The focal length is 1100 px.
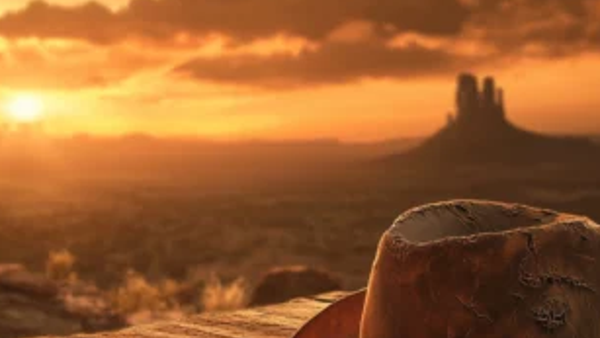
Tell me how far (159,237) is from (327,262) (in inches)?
208

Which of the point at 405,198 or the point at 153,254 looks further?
the point at 405,198

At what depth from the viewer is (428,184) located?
1782 inches

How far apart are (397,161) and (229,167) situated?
19312mm

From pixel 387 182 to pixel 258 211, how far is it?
11.8 meters

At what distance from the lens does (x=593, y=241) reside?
2.19m

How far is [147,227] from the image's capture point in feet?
104

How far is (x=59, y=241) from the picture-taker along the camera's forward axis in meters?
28.3

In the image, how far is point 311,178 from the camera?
5581 cm

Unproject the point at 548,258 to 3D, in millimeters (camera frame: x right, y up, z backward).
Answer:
(469, -171, -2114)

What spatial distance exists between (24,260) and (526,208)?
24.0 metres

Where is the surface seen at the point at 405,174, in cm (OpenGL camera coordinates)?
(490, -29, -5166)

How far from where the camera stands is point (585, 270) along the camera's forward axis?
2.16 m

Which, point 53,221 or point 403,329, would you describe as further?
point 53,221

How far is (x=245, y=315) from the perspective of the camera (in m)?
3.65

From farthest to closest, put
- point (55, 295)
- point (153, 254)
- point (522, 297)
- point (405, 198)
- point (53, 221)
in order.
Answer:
1. point (405, 198)
2. point (53, 221)
3. point (153, 254)
4. point (55, 295)
5. point (522, 297)

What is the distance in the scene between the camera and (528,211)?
2471 millimetres

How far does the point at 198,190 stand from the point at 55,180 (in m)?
8.31

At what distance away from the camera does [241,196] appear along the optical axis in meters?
44.5

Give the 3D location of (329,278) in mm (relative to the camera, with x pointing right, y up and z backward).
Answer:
(297, -1114, -11155)

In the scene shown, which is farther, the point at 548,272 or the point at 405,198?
the point at 405,198

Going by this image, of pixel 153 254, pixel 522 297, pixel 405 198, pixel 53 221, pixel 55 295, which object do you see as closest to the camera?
pixel 522 297

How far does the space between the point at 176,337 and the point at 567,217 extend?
134cm
